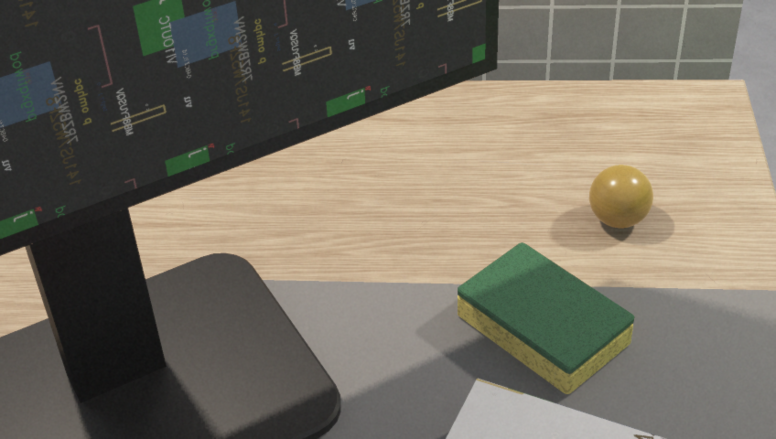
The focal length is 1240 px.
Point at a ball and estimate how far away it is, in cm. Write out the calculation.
Position in the image: (620, 196)
Opposite edges: (589, 196), (652, 196)
Span in the image = 652 − 589 = 63 px
Real span ≈ 4.1 cm
Distance from the camera = focal length × real span / span in the image = 1240 × 4.1 / 63 = 80.7 cm
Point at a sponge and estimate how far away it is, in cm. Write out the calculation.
Position in the image: (544, 316)
Opposite edges: (482, 269), (608, 361)
Span in the image = √((608 − 482)² + (361 − 269)²) = 156 px
Real span ≈ 9.7 cm
Distance from the camera = focal length × real span / span in the image = 1240 × 9.7 / 156 = 77.1 cm
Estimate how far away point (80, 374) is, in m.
0.725
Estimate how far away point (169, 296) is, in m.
0.801
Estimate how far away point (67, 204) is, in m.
0.634
